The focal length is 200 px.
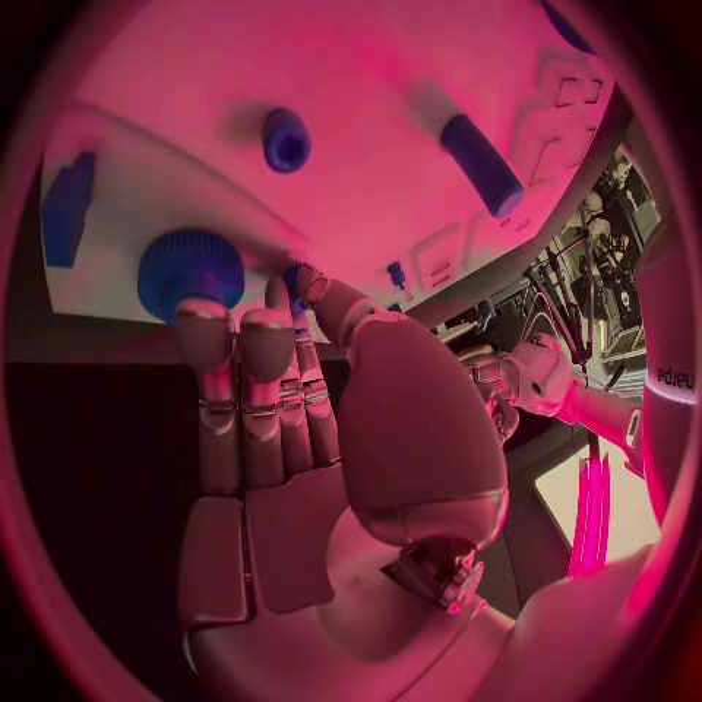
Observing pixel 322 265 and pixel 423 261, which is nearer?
pixel 322 265

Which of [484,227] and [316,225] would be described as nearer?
[316,225]

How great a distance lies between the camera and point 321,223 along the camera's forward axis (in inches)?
3.92

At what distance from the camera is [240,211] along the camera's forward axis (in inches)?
2.99

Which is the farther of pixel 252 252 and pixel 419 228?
pixel 419 228

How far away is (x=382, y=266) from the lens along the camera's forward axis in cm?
17.3

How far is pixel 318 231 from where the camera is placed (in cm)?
10.5

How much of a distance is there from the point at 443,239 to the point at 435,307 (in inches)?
9.71

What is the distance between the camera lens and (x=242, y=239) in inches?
3.53

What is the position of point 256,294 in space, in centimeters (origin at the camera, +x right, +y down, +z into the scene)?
(-6.5, -3.3, 13.5)

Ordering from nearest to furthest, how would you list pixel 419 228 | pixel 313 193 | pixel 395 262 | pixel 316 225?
1. pixel 313 193
2. pixel 316 225
3. pixel 419 228
4. pixel 395 262

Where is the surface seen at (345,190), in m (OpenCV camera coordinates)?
(0.000, -0.062, 0.085)

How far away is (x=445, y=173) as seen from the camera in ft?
0.286

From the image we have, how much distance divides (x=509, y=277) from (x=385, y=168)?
55.6cm

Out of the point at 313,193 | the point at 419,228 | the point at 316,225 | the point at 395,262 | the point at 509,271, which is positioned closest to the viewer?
the point at 313,193

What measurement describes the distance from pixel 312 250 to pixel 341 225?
0.96 inches

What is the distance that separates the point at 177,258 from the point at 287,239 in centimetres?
5.9

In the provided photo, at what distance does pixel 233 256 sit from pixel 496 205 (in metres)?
0.117

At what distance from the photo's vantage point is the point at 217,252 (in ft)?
0.249

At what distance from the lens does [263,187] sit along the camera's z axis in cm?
6.5

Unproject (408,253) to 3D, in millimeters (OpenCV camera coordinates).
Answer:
(58, -70, 166)

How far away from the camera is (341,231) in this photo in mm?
113
